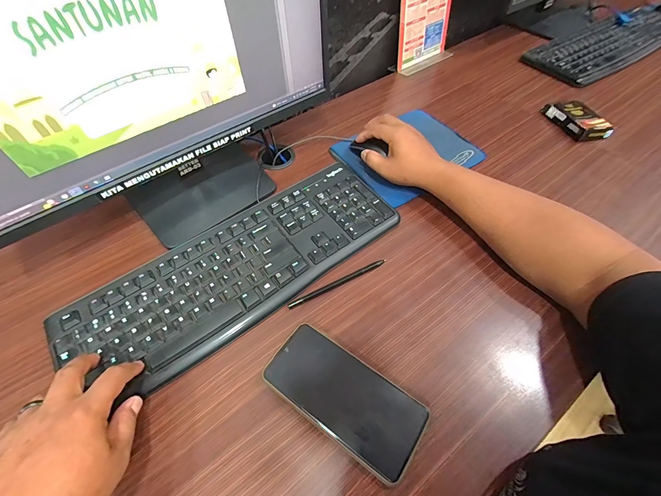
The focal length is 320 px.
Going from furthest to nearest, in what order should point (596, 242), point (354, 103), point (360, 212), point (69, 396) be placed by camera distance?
point (354, 103), point (360, 212), point (596, 242), point (69, 396)

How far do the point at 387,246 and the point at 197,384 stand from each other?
283mm

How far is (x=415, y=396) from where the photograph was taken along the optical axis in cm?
33.4

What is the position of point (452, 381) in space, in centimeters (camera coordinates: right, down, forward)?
(13.0, 14.2, 34.0)

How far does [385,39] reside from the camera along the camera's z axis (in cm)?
66.7

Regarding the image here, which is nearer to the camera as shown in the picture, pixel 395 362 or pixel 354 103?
pixel 395 362

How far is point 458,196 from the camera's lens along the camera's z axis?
16.91 inches

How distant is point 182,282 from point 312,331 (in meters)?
0.172

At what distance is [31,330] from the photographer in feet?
1.270

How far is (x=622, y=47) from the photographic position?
774mm

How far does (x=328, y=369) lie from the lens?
33.9 cm

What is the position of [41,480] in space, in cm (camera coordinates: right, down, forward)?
(-19.4, 15.6, 21.4)

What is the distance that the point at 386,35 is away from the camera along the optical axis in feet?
2.158

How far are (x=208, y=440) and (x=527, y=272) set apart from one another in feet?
1.312

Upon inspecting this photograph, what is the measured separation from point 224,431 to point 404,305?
0.782ft

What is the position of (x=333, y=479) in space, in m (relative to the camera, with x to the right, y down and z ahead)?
(0.003, 0.214, 0.294)

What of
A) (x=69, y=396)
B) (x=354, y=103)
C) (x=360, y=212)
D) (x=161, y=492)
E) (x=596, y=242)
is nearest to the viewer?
(x=69, y=396)

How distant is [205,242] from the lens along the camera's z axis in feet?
1.394

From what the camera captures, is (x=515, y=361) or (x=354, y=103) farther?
(x=354, y=103)

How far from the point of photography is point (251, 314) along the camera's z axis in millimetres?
375

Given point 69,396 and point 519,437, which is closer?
point 69,396

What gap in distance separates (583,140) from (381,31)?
43.4 cm

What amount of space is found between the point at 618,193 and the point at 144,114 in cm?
68.2
